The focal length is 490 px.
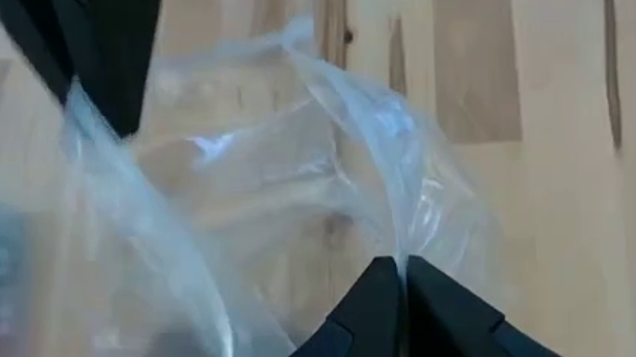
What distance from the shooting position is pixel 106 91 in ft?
0.471

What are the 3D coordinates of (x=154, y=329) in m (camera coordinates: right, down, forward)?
(-0.092, 0.086, 0.276)

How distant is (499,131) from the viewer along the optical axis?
0.263m

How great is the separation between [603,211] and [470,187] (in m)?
0.067

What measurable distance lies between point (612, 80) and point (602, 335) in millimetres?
134

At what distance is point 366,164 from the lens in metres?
0.287

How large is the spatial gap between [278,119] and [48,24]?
16.6cm

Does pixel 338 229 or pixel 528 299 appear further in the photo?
pixel 338 229

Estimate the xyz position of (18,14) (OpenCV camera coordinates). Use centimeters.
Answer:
(-8.2, -4.5, 13.8)

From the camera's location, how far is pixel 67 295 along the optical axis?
29.2 cm

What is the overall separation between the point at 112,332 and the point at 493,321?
10.31 inches

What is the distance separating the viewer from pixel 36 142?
330 mm

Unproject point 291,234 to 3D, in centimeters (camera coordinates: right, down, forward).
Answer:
(-1.4, 3.2, 27.5)

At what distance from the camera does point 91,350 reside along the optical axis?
0.279m

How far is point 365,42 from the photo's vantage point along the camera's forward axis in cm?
29.7

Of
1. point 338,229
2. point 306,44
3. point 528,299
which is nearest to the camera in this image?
point 528,299

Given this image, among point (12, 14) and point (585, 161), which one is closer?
point (12, 14)

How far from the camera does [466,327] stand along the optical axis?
70 millimetres

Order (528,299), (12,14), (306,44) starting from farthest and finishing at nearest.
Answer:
(306,44) → (528,299) → (12,14)

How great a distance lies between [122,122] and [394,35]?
0.192m

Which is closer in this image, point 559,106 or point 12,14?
point 12,14

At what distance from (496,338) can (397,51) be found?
246 mm

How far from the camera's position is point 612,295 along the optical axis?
227 mm
